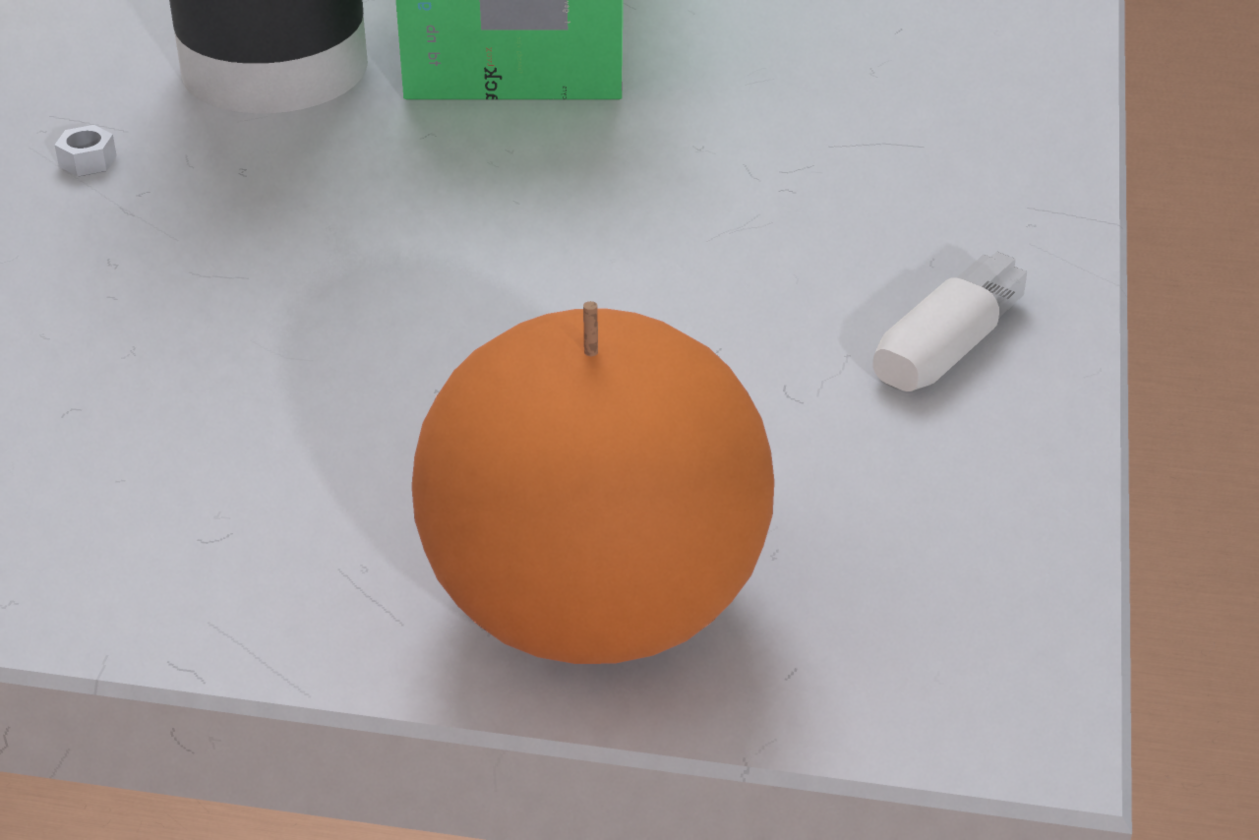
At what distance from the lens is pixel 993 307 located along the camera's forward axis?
1.550 ft

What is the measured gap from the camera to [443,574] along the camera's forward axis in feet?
1.24

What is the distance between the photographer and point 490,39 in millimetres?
552

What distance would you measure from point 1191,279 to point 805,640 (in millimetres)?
1537

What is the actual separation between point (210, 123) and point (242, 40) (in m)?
0.02

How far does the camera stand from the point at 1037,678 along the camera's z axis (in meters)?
0.39

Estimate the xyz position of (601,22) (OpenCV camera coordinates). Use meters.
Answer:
(-0.007, -0.104, 0.548)

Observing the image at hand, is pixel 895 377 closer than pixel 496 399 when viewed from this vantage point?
No

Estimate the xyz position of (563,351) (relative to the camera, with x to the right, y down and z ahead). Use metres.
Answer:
(-0.012, -0.012, 0.371)

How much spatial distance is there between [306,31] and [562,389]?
0.22 m

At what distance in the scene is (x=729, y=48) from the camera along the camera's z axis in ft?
1.92

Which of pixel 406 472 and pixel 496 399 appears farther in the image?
pixel 406 472

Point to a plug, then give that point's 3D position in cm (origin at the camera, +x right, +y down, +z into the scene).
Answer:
(948, 323), at (7.1, -2.1, 46.3)

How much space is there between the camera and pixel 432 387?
1.526 ft

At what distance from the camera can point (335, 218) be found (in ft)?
1.70

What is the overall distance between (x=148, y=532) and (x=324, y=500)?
0.119 feet

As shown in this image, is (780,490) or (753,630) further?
(780,490)

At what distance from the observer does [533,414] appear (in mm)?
363
